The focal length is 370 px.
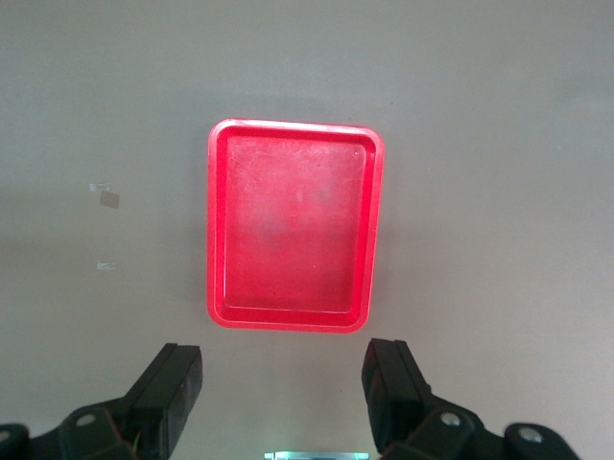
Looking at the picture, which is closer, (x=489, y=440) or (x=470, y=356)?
(x=489, y=440)

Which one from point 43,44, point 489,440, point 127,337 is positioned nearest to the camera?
point 489,440

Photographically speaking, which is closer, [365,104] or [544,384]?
[365,104]

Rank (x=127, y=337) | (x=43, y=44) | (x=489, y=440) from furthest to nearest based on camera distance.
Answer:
(x=127, y=337) → (x=43, y=44) → (x=489, y=440)

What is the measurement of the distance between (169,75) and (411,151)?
15.37 inches

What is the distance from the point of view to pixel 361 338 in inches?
25.50

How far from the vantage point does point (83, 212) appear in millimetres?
597

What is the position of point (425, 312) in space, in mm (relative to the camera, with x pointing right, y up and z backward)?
(201, -141, -640)

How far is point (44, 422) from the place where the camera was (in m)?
0.669

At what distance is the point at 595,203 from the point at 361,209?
0.389 metres

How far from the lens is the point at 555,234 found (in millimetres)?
616

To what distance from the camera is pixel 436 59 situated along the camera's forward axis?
1.839ft

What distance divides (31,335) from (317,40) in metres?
0.684

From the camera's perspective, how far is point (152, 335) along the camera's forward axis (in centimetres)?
64.1

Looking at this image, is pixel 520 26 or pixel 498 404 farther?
pixel 498 404

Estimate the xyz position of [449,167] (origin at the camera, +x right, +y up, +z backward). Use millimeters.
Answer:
(224, 103, -592)

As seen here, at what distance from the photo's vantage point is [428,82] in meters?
0.567

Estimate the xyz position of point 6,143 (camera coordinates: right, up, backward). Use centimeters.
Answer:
(-47.3, 13.8, -57.4)

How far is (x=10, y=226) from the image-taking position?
0.599 m

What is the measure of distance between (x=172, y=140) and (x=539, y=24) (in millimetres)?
586

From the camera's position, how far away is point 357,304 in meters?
0.621

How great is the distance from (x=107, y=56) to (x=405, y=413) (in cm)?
62.5

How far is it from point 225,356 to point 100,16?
1.872ft
